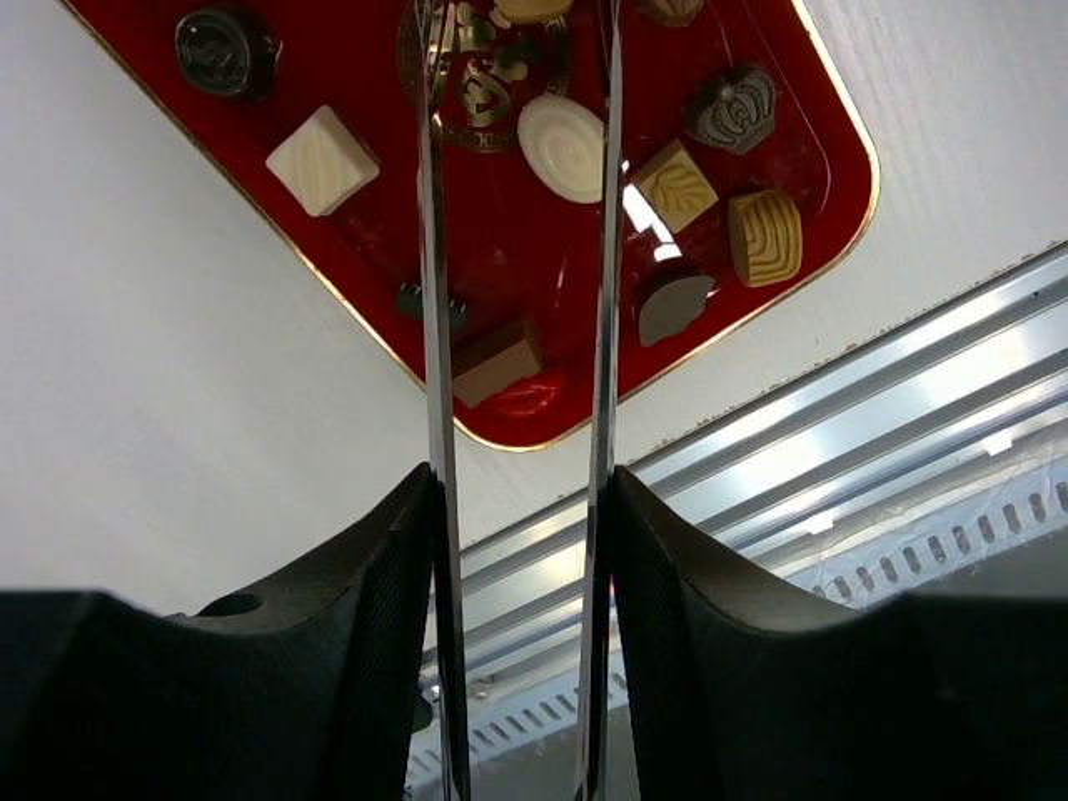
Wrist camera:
- Does the white chocolate at (321, 162) fit in 1 cm of space side to side?
Options: Yes | No
- No
- I want to know how far the white chocolate at (321, 162) is from the camera.
Options: 33.0 cm | 20.7 cm
- 20.7 cm
- The red tray is how far from the camera?
Options: 12.9 cm | 23.3 cm
- 23.3 cm
